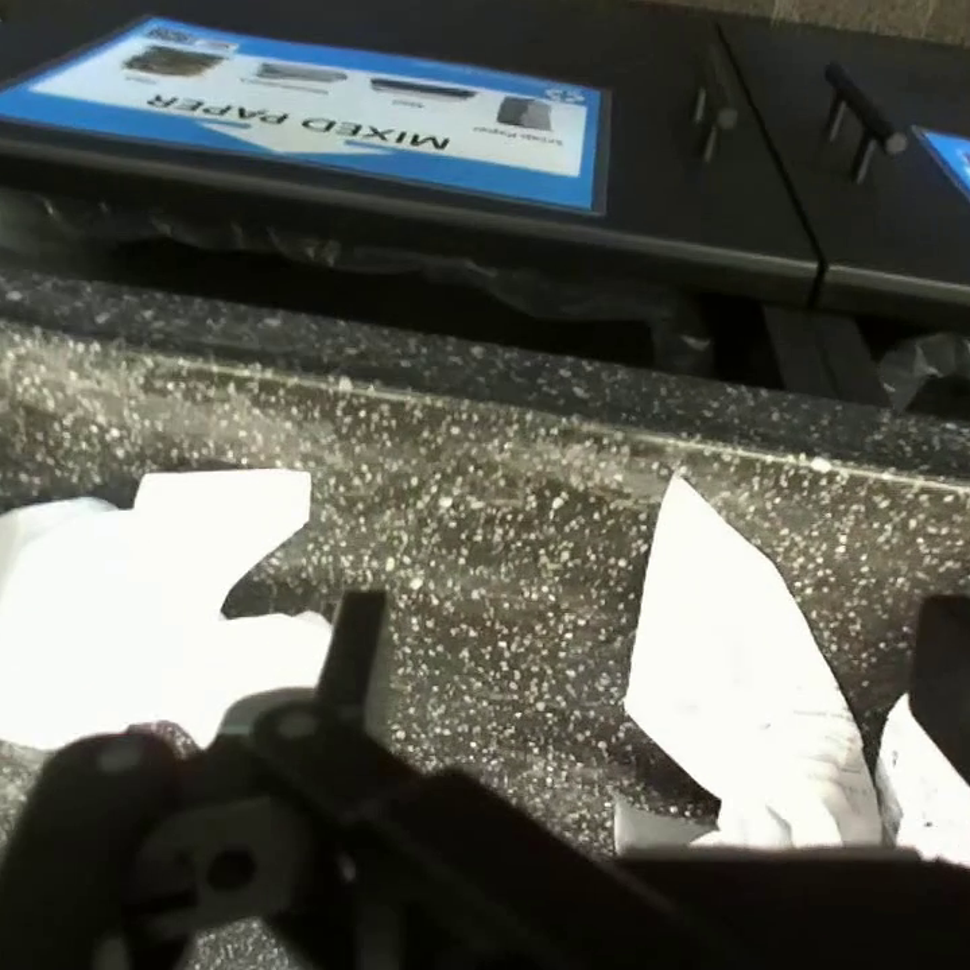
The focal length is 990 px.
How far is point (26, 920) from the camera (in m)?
0.083
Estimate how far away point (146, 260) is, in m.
0.482
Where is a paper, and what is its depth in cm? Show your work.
Position in the image: (736, 702)
Edges: (643, 728), (814, 641)
Span in the image = √((814 - 643)² + (728 - 641)²) = 192 px
True span ≈ 5.5 cm
Distance from the camera = focal length × true span / span in the image = 990 × 5.5 / 192 = 28.4 cm
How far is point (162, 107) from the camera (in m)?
0.477
